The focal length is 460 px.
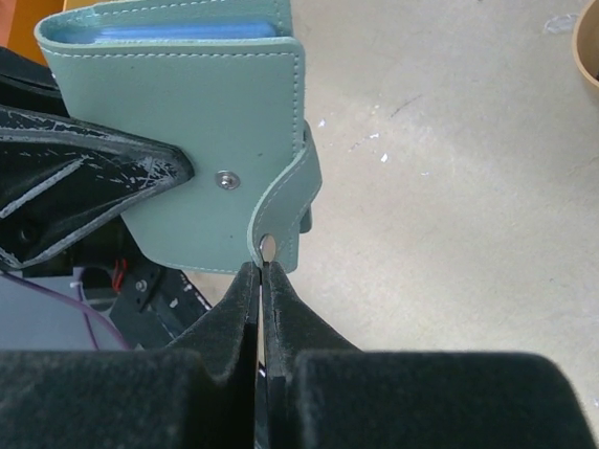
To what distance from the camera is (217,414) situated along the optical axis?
0.045 metres

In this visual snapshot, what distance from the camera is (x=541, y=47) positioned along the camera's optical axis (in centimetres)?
32.7

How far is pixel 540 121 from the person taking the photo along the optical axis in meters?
0.326

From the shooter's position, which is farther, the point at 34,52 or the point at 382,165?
the point at 34,52

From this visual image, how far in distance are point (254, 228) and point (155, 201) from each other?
5.2cm

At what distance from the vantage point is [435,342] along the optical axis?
360 millimetres

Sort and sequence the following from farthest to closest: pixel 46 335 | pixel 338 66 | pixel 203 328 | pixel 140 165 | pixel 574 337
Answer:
pixel 46 335
pixel 338 66
pixel 574 337
pixel 140 165
pixel 203 328

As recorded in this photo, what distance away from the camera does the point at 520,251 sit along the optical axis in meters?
0.330

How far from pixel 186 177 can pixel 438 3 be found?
305mm

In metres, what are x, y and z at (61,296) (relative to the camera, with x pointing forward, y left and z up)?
(0.631, 0.344, -0.104)

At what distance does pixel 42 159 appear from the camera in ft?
0.484

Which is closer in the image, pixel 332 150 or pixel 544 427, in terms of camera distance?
pixel 544 427

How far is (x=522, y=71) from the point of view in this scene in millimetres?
333

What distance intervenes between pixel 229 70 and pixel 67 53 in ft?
0.156

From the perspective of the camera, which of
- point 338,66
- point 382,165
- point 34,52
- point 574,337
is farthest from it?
point 34,52

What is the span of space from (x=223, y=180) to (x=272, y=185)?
2.3 centimetres

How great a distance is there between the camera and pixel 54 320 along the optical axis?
65.4 centimetres

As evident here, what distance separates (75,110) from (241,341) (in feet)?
0.339

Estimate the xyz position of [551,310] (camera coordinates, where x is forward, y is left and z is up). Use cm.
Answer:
(31.9, -17.0, -5.8)

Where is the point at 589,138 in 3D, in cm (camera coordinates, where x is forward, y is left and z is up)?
(31.1, -19.0, 5.7)

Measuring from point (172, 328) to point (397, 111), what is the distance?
33.8 centimetres

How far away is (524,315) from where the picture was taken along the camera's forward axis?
32.7cm

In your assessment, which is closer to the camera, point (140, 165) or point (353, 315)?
point (140, 165)
